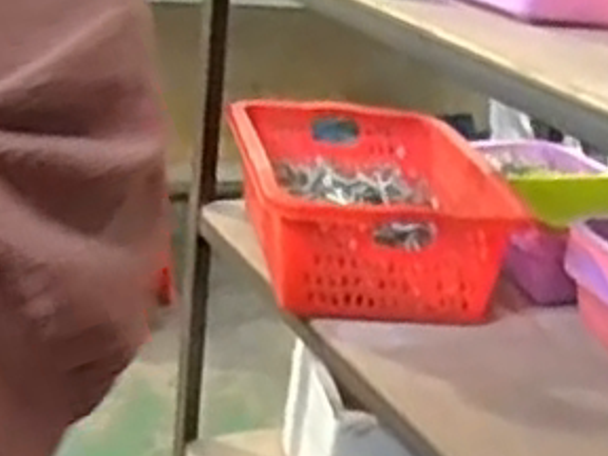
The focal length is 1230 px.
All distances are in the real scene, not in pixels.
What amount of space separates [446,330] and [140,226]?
3.446 feet

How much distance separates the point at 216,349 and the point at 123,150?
229.5cm

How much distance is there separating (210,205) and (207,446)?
0.361 m

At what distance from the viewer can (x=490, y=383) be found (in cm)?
130.4

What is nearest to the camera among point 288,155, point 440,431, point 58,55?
point 58,55

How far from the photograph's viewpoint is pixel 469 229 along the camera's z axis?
54.13 inches

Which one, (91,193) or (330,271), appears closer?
(91,193)

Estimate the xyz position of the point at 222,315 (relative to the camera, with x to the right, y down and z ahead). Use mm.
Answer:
(-172, 187, 2656)

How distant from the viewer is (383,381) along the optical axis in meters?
1.238

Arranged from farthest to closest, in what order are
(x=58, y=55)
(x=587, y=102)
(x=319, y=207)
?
(x=319, y=207), (x=587, y=102), (x=58, y=55)

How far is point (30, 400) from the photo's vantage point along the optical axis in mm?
345

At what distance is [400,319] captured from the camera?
54.98 inches

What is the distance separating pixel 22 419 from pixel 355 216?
1038mm

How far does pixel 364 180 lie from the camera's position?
61.25 inches

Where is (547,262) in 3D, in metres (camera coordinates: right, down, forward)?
(0.300, 0.043, 1.499)

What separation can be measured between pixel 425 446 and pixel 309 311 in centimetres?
27.6

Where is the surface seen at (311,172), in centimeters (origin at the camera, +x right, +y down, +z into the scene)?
(1.0, -7.3, 159.9)

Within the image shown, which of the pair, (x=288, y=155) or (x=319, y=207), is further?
(x=288, y=155)

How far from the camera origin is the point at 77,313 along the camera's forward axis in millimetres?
343

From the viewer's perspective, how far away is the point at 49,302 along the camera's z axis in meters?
0.338

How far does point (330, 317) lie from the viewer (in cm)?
139.5

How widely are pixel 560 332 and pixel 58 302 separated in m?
1.139

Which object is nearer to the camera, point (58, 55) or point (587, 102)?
point (58, 55)
